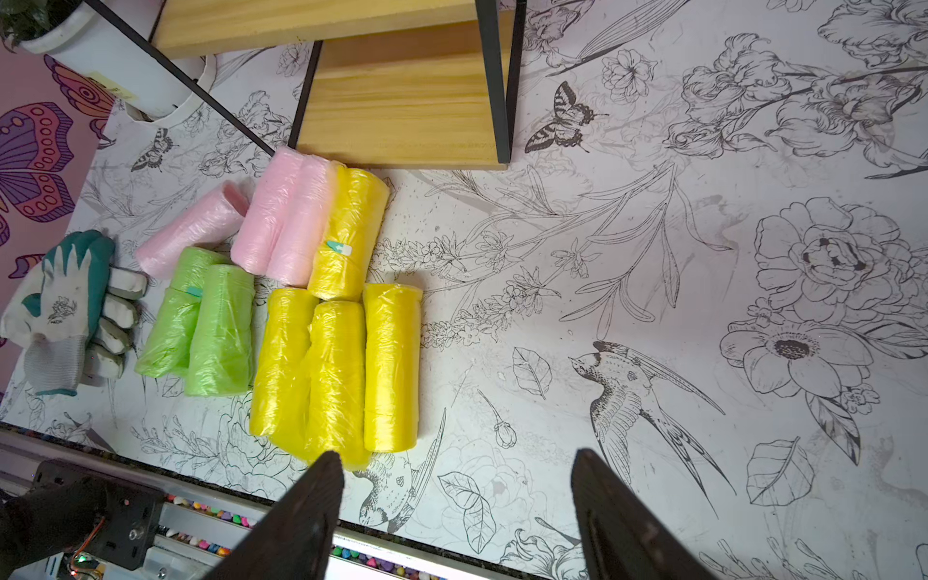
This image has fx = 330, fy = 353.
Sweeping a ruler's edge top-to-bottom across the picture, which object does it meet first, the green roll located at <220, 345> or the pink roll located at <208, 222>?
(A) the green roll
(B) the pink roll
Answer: B
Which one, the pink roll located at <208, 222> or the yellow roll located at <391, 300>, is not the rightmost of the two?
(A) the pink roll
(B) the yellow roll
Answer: A
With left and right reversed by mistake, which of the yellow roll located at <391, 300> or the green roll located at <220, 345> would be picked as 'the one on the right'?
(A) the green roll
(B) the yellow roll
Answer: A
